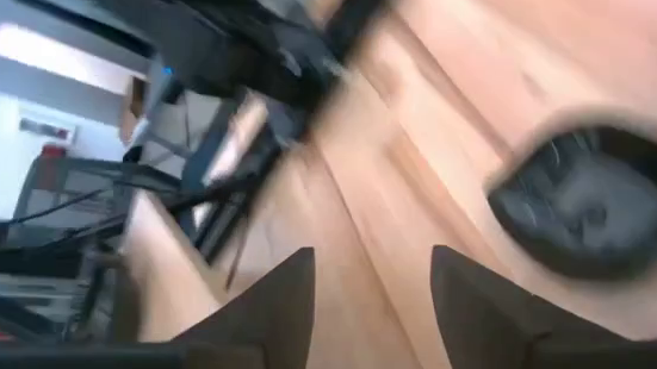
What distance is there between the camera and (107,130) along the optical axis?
4657 mm

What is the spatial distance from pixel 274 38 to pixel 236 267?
0.307 m

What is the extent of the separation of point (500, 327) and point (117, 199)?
1.673ft

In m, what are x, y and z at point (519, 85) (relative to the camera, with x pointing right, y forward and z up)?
(0.132, 0.265, 0.069)

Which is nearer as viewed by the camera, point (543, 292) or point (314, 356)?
point (543, 292)

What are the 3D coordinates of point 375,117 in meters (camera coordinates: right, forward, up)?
(0.046, 0.379, 0.066)

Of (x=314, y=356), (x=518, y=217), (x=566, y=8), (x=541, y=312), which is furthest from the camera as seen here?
(x=314, y=356)

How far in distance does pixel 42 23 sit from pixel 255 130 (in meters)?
5.078

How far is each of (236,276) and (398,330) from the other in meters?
0.305

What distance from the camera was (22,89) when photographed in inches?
164.87

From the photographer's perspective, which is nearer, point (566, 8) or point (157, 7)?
point (566, 8)

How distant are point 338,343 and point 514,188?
8.37 inches

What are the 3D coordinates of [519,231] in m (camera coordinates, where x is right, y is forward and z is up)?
(0.107, 0.213, -0.027)

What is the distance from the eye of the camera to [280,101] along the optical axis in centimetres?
45.9

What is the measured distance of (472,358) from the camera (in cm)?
7.9

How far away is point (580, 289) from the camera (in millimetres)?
205

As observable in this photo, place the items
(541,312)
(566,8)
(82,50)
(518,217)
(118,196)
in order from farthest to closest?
(82,50) → (118,196) → (566,8) → (518,217) → (541,312)

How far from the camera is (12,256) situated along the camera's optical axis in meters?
0.475

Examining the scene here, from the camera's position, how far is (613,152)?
0.601ft

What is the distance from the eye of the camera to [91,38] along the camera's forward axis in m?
4.535

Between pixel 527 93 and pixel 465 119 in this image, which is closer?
pixel 527 93

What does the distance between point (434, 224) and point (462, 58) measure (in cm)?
13.6

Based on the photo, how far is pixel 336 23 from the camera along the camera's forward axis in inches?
17.57
